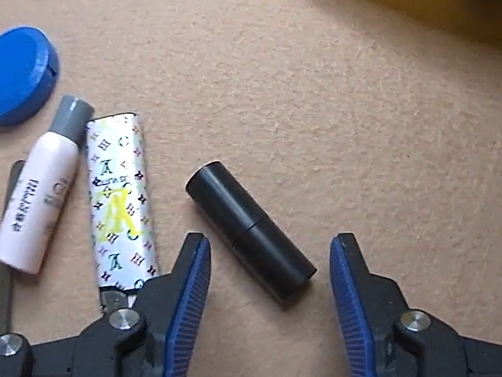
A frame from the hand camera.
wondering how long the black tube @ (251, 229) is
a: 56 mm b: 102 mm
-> a
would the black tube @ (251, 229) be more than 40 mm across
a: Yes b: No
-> b
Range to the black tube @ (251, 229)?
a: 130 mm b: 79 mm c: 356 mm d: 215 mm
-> a
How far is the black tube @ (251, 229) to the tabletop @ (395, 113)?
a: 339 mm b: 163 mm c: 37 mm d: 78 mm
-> d
